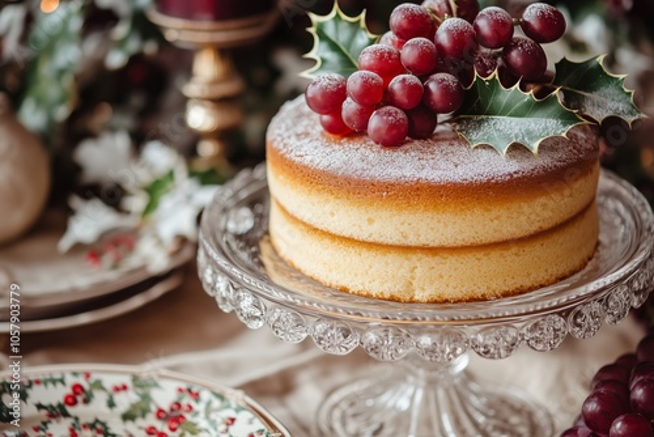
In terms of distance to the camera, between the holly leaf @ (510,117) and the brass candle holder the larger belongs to the brass candle holder.
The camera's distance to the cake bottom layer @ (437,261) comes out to 0.726 m.
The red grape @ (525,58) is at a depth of 0.728 m.
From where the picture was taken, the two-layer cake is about 0.718 m away.
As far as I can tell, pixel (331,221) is 0.740 m from the camera.
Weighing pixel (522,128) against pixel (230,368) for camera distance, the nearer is pixel (522,128).
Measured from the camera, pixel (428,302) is 0.732 m away.
